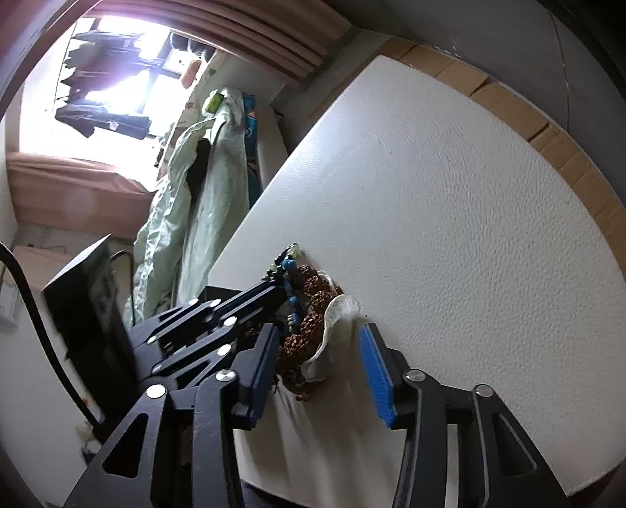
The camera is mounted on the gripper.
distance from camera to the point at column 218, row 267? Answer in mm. It's 368 millimetres away.
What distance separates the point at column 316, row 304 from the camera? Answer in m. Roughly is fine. That's 0.15 metres.
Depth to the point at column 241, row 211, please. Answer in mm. 566 millimetres from the camera.
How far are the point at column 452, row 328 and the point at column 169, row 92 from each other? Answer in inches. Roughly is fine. Estimated: 110 inches.
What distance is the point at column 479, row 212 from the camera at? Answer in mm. I'd estimate 96 millimetres.
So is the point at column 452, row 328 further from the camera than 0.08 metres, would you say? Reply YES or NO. YES
